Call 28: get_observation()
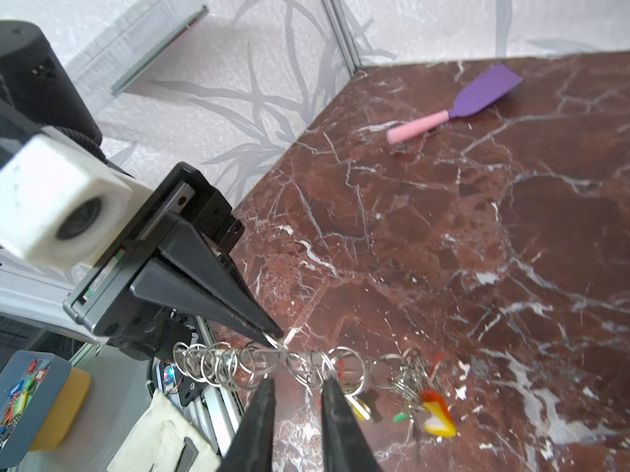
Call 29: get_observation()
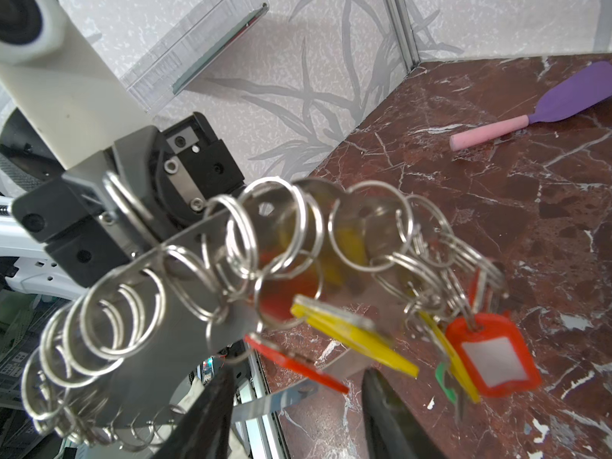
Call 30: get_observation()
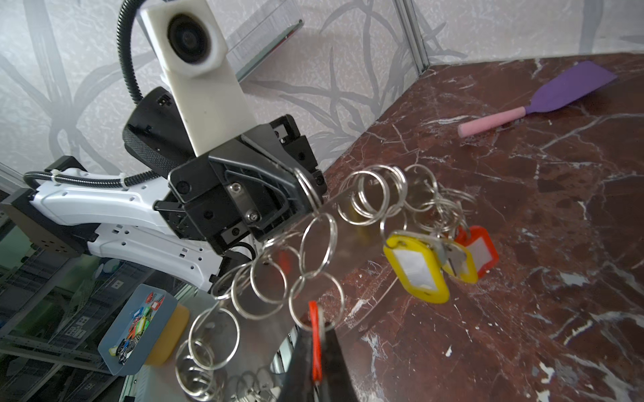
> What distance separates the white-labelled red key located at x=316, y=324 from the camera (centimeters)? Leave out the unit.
9
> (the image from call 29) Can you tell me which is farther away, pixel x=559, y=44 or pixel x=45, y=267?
pixel x=559, y=44
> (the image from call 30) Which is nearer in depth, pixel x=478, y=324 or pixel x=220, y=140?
pixel x=220, y=140
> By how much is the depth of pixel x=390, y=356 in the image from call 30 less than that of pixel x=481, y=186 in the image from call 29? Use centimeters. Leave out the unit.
8
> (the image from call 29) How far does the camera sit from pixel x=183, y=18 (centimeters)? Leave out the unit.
52
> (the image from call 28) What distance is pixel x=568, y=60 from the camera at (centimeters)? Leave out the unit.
44
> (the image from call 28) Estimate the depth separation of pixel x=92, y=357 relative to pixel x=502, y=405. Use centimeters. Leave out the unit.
38
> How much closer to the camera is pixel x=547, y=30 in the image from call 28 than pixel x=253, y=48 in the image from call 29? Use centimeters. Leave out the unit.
12
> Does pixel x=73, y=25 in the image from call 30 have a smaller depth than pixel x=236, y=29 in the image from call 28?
yes
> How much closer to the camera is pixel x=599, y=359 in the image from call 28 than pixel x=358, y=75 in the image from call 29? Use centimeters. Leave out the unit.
47
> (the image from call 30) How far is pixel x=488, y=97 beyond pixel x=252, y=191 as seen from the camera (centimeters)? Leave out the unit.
35
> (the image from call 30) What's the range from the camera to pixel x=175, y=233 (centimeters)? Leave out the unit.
28
